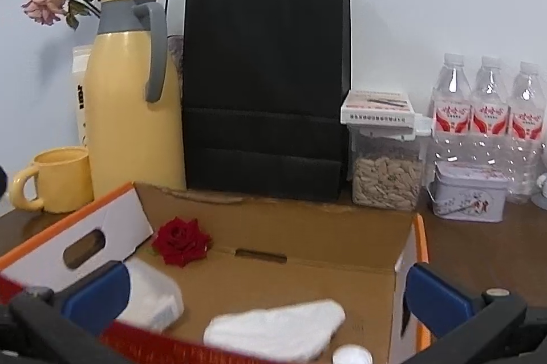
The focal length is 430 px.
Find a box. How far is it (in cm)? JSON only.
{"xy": [466, 192], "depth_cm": 54.4}
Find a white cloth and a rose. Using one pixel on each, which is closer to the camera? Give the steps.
White cloth: at (295, 333), depth ≈ 31.6 cm
Rose: at (181, 243), depth ≈ 44.2 cm
Comparison: 31.6 < 44.2
Closer to the camera: white cloth
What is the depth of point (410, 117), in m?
0.525
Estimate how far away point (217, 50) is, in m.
0.628
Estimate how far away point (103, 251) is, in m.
0.419
